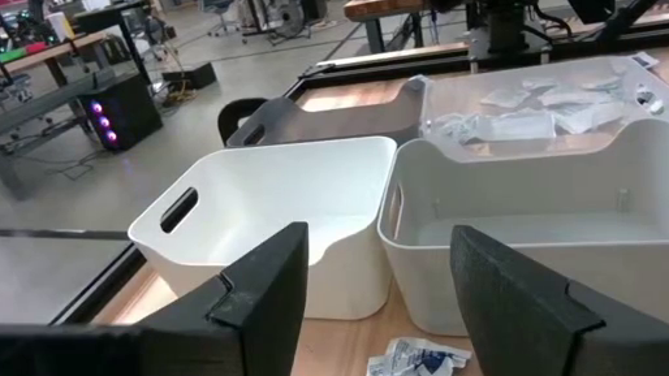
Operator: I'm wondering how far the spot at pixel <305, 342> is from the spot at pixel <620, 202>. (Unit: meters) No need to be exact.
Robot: 0.27 meters
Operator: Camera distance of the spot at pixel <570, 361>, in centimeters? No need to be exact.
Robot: 6 centimeters
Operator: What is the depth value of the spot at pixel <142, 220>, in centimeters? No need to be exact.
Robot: 35 centimeters
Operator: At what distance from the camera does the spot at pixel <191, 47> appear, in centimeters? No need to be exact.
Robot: 510 centimeters
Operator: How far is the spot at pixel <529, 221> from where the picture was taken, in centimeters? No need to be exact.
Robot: 35 centimeters
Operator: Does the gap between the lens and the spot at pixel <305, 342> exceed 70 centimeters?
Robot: No
